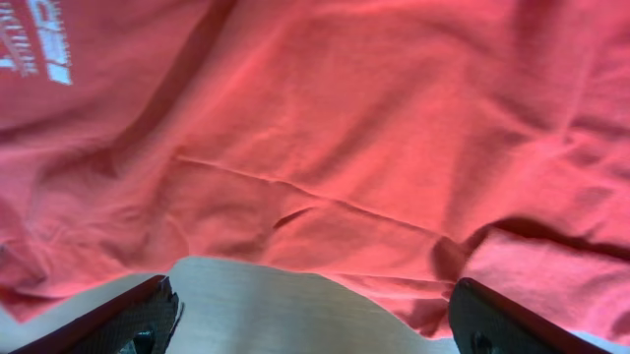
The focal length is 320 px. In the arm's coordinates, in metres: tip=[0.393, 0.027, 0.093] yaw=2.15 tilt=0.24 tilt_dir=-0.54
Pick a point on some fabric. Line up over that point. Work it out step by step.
Fabric: pixel (372, 143)
Going straight down, the gripper lands at: (352, 150)
Offset right in the picture ≈ 0.010 m
Offset up in the picture ≈ 0.005 m
Picture right, in the arm's axes = (cos(yaw), sin(yaw)) = (cos(2.15), sin(2.15)) = (-0.547, 0.837)
Picture up, in the arm's axes = (-sin(yaw), cos(yaw)) = (-0.837, -0.547)
Move = offset right * picture right + offset up * picture up = 0.010 * (-0.547, 0.837) + 0.005 * (-0.837, -0.547) = (-0.010, 0.006) m
Target = tip + move = (0.393, 0.027) + (-0.010, 0.006) = (0.383, 0.033) m
Length of the move = sqrt((-0.010)^2 + 0.006^2) = 0.012 m
Already lined up (within 0.02 m)? 0.012 < 0.02, so yes
